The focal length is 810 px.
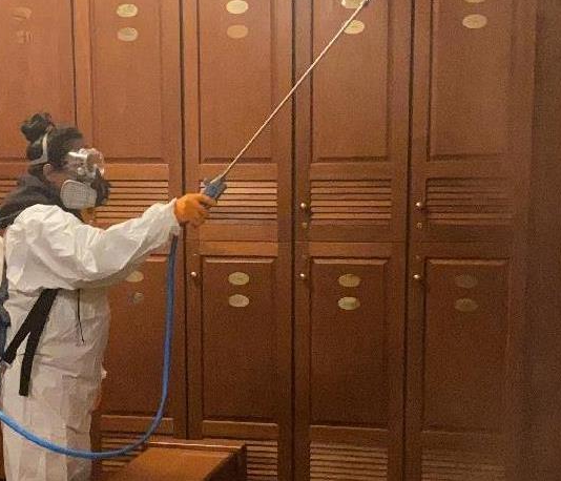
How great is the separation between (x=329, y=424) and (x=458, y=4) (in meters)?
1.51

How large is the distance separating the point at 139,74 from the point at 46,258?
1036 millimetres

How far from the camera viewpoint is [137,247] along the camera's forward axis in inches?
82.3

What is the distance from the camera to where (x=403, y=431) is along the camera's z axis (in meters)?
2.86

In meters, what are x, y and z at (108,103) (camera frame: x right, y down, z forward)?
(-0.62, -0.50, 2.92)

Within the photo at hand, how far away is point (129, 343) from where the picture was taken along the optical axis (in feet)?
9.85

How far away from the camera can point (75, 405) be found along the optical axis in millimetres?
2192

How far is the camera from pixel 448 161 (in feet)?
9.00

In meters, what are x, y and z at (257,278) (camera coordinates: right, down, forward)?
(-0.08, 0.14, 2.90)

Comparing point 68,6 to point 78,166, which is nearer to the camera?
point 78,166

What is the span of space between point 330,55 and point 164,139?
0.66m

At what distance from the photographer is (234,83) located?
2.84 metres

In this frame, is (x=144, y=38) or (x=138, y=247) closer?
(x=138, y=247)

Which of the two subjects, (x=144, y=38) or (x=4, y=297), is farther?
(x=144, y=38)

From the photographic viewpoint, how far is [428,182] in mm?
2767

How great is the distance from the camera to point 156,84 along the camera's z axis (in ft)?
9.47

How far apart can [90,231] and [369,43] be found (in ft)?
3.98

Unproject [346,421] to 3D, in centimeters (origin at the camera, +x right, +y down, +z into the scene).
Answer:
(23, 64, 291)

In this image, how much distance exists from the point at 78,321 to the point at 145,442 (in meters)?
0.57

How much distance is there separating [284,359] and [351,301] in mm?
321

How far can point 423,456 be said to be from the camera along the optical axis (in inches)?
113
